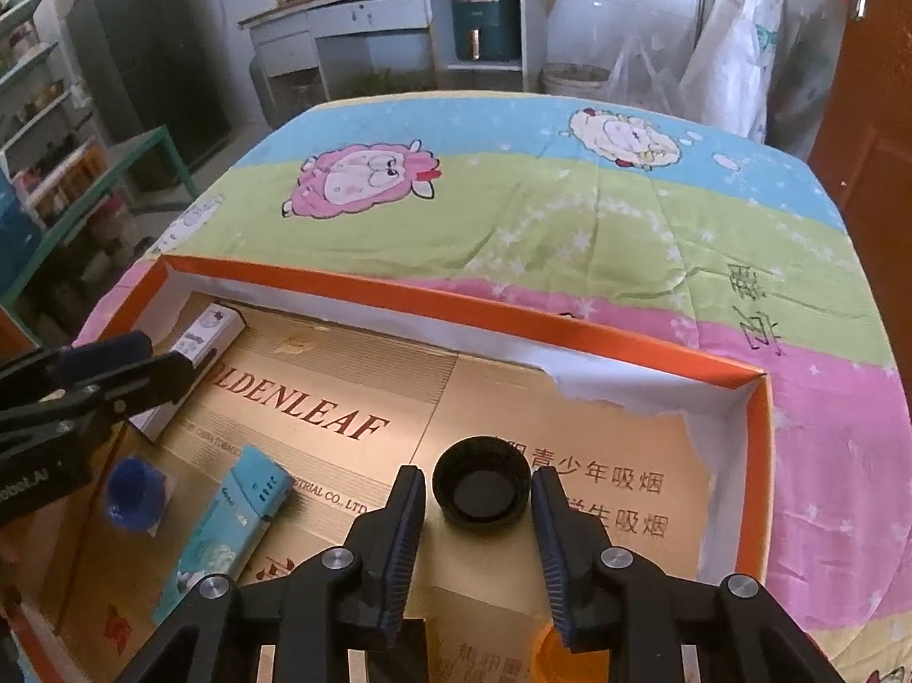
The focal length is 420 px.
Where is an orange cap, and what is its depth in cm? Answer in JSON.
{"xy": [570, 678], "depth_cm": 9.2}
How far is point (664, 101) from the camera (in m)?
0.845
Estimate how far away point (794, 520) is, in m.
0.119
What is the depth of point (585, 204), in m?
0.225
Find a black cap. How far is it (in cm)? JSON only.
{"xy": [479, 479], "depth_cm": 13.1}
